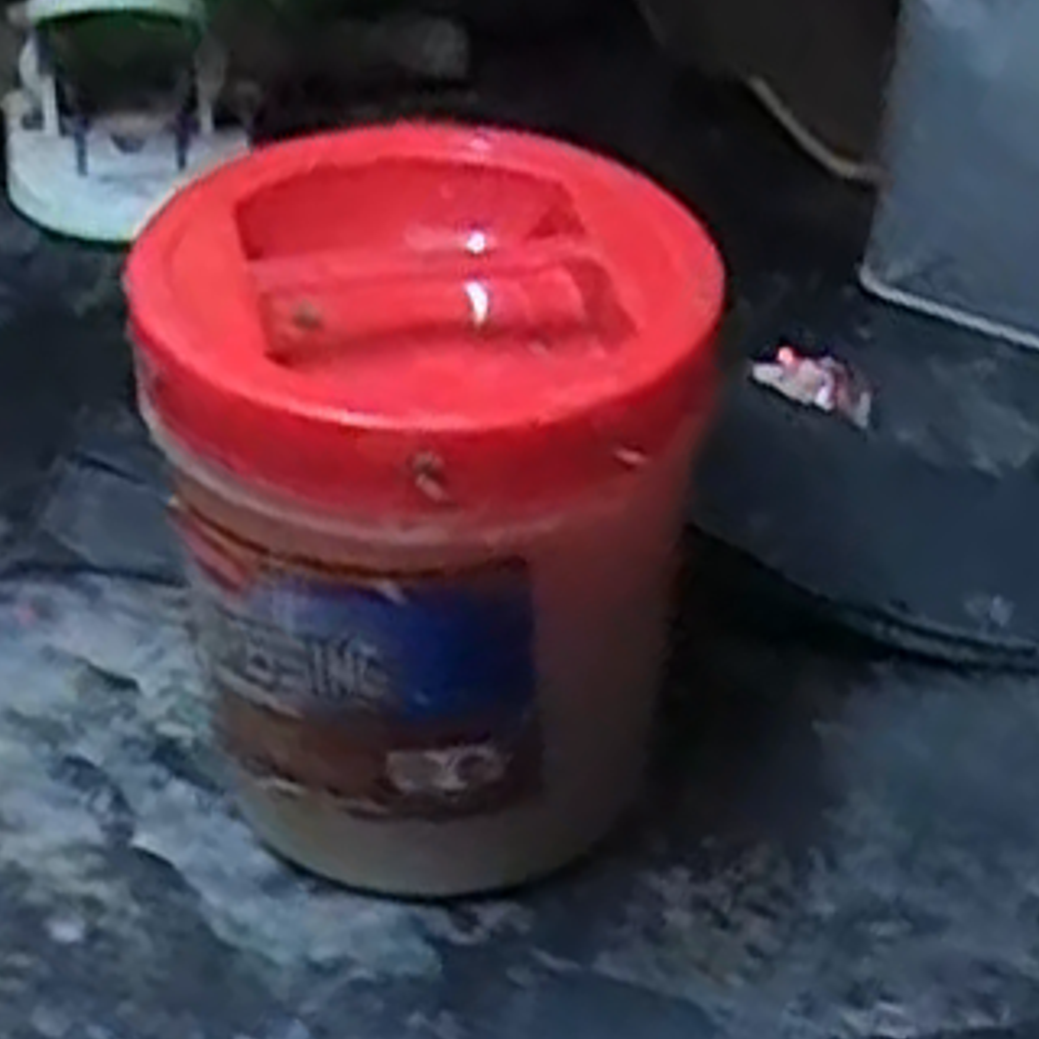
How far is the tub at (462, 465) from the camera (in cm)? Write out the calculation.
Edges: (424, 121), (424, 900)
Actual size ≈ 17.6 cm
Size in pixels = 900 − 121 = 779 px
Focal length ≈ 1990 px
Depth = focal length × actual size / size in pixels = 1990 × 17.6 / 779 = 45.0 cm
